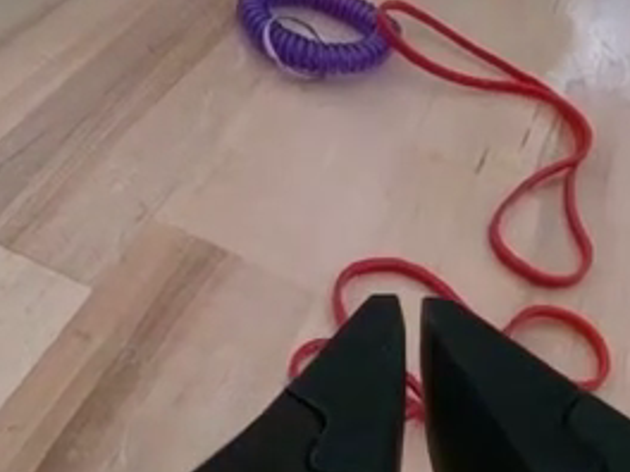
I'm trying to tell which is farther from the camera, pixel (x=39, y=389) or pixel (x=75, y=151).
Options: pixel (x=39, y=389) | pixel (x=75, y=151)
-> pixel (x=75, y=151)
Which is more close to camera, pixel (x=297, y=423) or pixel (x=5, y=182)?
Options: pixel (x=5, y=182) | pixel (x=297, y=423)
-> pixel (x=297, y=423)
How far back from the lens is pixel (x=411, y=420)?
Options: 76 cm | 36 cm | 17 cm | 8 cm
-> 17 cm
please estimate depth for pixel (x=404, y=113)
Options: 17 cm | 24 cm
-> 24 cm
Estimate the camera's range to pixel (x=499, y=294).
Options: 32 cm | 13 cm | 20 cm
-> 20 cm
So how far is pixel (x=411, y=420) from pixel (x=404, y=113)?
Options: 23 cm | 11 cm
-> 11 cm
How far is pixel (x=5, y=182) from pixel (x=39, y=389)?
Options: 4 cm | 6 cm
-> 6 cm
